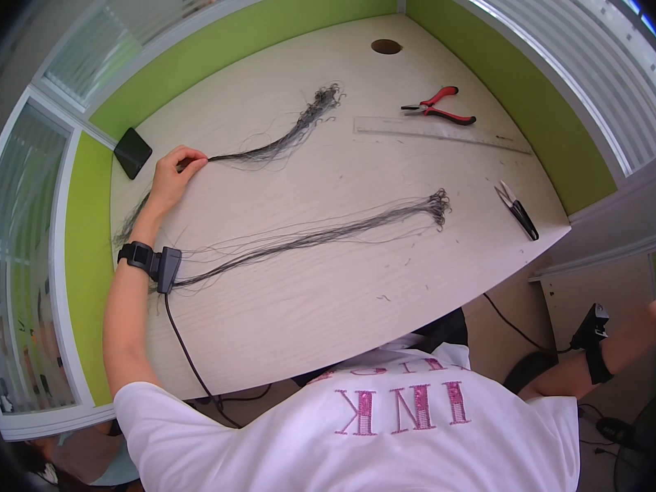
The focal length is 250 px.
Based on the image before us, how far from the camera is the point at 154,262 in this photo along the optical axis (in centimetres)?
30.2

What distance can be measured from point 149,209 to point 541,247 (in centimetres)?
57.8

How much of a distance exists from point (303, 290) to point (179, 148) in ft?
0.974

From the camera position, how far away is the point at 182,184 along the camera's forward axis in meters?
0.339

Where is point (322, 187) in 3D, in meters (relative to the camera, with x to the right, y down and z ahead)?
(-0.008, -0.079, 0.334)

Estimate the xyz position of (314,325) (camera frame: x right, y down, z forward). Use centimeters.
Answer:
(-1.7, 9.8, 30.2)

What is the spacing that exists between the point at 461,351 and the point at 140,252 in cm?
55.9

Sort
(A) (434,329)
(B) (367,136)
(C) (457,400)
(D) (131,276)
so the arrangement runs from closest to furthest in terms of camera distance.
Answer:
1. (C) (457,400)
2. (D) (131,276)
3. (B) (367,136)
4. (A) (434,329)

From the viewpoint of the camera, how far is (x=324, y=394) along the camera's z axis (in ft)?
0.744

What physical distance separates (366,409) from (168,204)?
0.369 meters

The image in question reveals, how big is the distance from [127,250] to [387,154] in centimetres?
39.0

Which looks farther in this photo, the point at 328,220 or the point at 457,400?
the point at 328,220

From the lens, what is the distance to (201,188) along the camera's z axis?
0.359 meters

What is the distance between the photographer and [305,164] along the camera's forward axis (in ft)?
1.128

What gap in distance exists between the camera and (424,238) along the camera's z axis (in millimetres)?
304

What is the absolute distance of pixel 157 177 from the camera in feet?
0.997

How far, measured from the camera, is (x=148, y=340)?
326 mm

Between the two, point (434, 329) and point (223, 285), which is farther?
point (434, 329)

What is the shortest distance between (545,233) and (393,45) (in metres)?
0.443

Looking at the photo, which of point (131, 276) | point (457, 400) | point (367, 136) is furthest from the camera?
point (367, 136)

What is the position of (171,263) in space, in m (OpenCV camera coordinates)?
(-0.230, 0.027, 0.319)

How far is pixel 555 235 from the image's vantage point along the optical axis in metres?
0.274

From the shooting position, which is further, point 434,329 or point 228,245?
point 434,329
